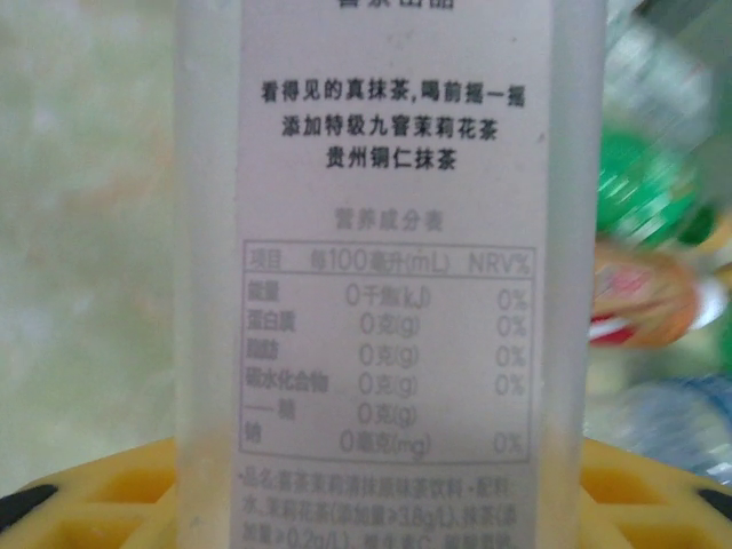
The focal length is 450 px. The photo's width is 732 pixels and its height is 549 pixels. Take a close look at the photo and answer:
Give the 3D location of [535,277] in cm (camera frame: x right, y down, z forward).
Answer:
(2.0, 0.0, 5.3)

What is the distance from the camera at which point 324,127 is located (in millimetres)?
52

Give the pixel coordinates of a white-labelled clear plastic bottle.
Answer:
(389,275)

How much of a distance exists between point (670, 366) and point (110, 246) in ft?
1.087

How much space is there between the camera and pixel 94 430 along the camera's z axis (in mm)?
175

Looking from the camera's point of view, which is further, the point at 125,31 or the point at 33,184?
the point at 125,31

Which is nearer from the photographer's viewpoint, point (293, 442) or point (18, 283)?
point (293, 442)

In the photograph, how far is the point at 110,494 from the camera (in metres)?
0.067

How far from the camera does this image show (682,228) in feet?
0.824

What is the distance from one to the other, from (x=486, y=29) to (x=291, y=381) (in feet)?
0.153

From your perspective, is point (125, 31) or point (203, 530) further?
point (125, 31)

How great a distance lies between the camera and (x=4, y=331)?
0.562ft

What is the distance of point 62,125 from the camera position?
0.193 metres

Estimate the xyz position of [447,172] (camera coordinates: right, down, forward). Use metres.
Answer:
(0.009, -0.012, 0.052)

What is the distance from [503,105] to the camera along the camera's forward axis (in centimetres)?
5.2

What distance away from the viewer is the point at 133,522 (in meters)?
0.059

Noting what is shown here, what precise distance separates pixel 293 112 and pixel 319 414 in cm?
3.5

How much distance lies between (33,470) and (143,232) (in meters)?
0.100
